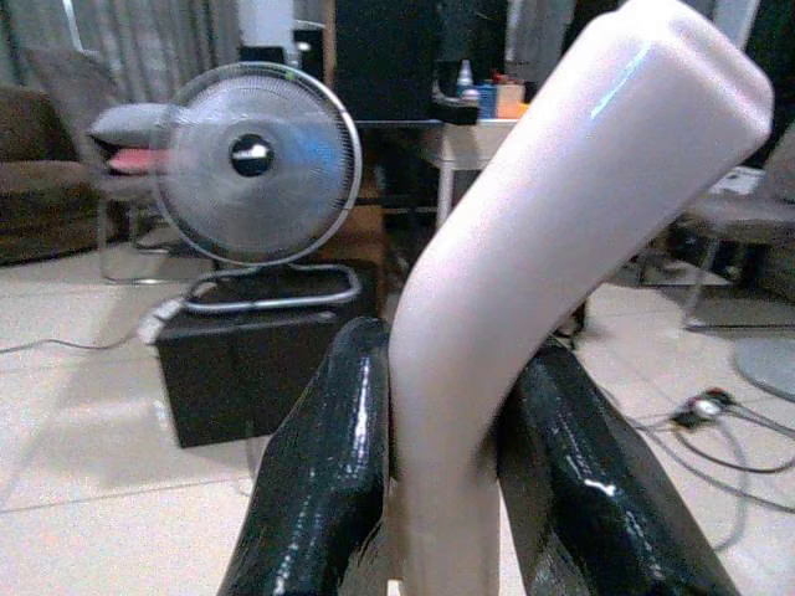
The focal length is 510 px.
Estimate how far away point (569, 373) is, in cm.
7.4
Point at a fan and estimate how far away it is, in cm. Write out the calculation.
Position in the image: (257, 176)
Edge pixels: (249, 62), (267, 308)
Span in the image = sqrt((267 - 249)^2 + (308 - 62)^2) = 247 px
Physical span ≈ 50.4 cm
Depth = focal length * physical span / span in the image = 510 * 50.4 / 247 = 104.1 cm
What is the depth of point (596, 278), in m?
0.071
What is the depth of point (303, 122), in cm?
102.6
